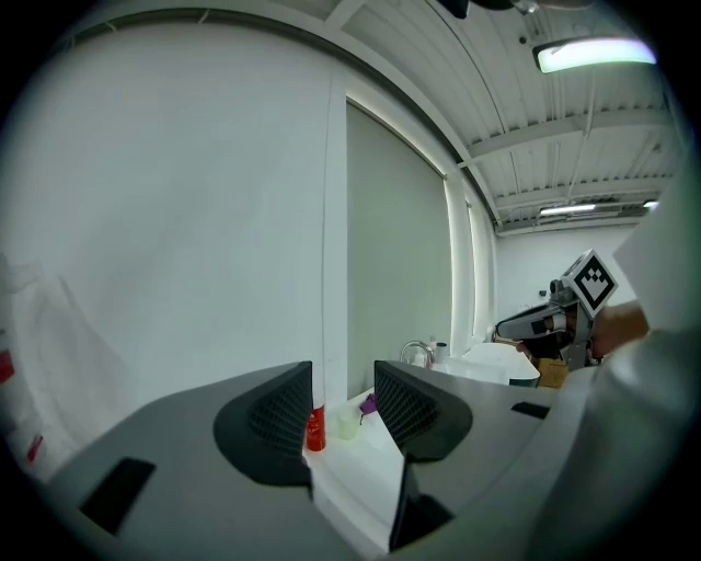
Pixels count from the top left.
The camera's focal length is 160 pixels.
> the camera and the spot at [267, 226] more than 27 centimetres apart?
yes
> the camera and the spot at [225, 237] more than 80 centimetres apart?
no
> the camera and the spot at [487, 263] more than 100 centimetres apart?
yes
